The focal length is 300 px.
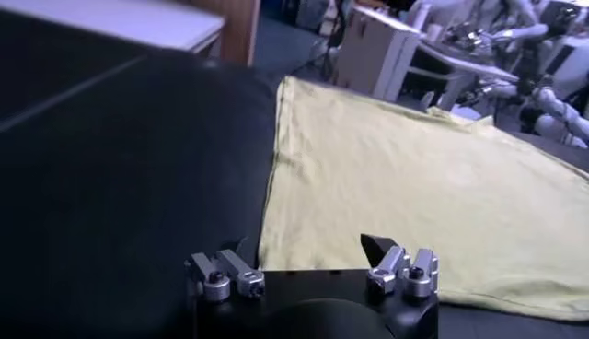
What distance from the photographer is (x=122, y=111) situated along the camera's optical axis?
385 mm

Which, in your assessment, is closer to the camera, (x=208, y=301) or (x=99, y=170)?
(x=208, y=301)

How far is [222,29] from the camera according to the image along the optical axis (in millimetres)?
1069

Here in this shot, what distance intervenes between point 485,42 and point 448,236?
2817 millimetres

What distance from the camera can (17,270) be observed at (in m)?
0.19

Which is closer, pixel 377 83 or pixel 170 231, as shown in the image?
pixel 170 231

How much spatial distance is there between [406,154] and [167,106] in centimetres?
35.8

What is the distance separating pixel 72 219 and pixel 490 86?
2.52 meters

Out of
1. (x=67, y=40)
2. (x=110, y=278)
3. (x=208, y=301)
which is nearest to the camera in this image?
(x=208, y=301)

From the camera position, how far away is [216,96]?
48.5 centimetres

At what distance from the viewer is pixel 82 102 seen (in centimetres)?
37.9

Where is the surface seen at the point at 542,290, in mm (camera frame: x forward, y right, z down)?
(281, 233, 113)

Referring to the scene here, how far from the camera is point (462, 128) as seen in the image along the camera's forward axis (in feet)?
2.02

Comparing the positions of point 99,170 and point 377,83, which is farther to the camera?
point 377,83

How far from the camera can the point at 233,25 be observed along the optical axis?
3.625 feet

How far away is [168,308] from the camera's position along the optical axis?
193 mm

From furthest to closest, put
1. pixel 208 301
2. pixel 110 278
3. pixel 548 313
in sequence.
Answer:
pixel 548 313
pixel 110 278
pixel 208 301

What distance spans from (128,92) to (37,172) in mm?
201

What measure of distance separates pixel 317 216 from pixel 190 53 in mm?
498

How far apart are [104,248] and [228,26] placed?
3.566 feet

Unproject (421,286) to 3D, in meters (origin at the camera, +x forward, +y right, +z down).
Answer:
(0.157, 0.066, 0.060)

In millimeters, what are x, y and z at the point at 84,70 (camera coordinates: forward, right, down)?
(454, -320, -152)

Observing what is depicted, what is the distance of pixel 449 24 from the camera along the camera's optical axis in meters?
2.20
